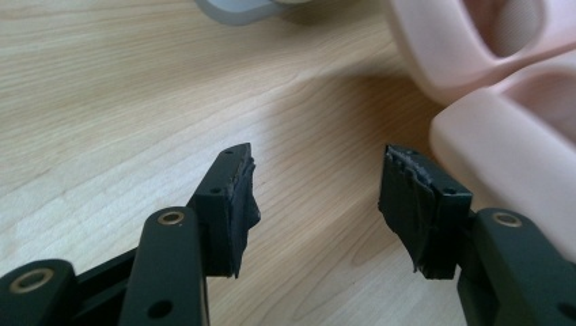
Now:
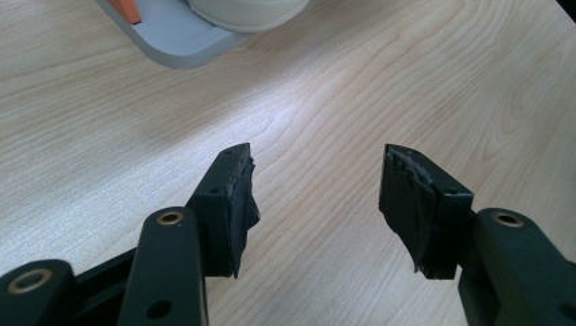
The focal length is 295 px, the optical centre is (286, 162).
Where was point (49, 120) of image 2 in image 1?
[125, 43]
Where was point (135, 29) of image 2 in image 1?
out of view
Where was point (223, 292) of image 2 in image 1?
hidden
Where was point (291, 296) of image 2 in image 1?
[297, 210]
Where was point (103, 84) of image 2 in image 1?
[167, 25]
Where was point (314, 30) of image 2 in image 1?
[338, 15]
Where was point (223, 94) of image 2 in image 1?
[258, 49]
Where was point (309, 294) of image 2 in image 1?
[312, 212]
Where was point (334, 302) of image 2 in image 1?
[333, 223]
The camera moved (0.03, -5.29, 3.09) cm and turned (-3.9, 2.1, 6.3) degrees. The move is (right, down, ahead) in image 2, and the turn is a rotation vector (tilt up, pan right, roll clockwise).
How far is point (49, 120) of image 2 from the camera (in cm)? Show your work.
Match in image 1: (125, 43)
Lens distortion: small
With the camera's turn undone = (125, 43) rotated by (3.9, -2.1, -6.3) degrees = (92, 36)
Shift in y = 36 - 120 = -84 px
Pixels from centre = 36 - 162 = -126 px
Depth = (focal length * move down - pixels from centre * move ahead) / shift = (295 * (-5.29) - (-126) * 3.09) / (-84) = (-1560.55 - (-389.34)) / (-84) = -1171.21 / (-84) = 13.9 cm
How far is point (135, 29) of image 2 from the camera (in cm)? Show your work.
Match in image 1: out of view, so can't triangulate
Depth: about 15.8 cm
